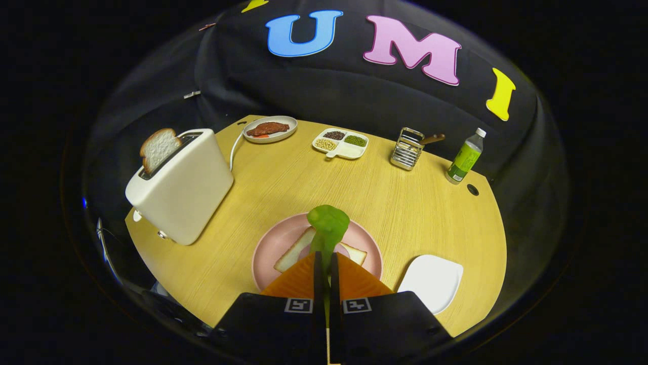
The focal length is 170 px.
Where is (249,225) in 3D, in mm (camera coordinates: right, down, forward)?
(-153, 80, 291)

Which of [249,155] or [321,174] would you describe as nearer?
[321,174]

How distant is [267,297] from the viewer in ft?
0.211

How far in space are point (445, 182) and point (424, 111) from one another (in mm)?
319

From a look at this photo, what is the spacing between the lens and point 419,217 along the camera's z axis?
32.9 centimetres

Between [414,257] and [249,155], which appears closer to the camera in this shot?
[414,257]

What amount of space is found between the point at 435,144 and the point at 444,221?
1.400ft

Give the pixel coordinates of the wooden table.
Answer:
(405, 213)

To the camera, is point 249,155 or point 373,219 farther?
point 249,155

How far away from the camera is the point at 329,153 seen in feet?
1.473

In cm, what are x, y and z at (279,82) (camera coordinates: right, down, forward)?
(-21.3, -52.7, 55.5)

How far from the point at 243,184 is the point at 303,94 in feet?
1.636

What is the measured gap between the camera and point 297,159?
0.450m

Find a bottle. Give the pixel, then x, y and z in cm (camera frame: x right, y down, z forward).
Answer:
[466, 157], at (39.6, -10.5, 34.9)

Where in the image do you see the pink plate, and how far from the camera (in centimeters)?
(273, 243), 25.2 centimeters

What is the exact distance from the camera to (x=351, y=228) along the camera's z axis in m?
0.280

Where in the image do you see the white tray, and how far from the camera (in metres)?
(433,280), 0.214 metres

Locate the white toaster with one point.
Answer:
(179, 185)

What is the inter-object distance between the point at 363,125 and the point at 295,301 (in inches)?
26.89

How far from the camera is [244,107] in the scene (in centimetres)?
70.3

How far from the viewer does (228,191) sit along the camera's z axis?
338 mm

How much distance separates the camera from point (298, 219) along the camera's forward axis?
0.283 metres

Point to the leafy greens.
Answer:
(328, 225)
